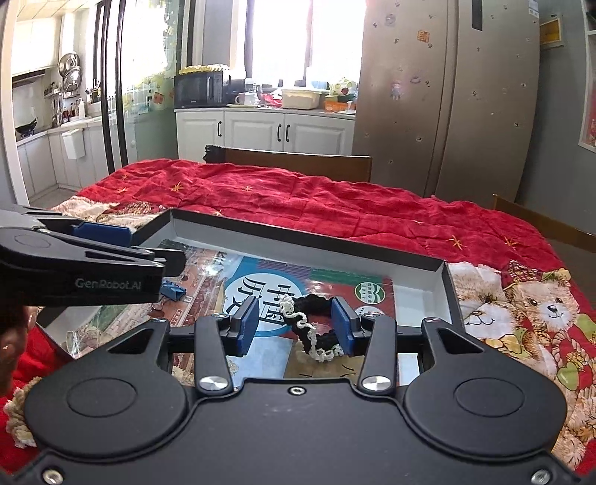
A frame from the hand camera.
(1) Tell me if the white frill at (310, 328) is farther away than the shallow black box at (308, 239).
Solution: No.
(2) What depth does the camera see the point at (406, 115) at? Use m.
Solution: 1.125 m.
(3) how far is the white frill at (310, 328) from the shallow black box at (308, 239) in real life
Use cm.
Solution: 12.1 cm.
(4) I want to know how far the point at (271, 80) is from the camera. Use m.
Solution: 1.958 m.
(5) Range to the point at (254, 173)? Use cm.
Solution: 52.8 cm.
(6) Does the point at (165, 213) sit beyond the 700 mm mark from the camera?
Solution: No.
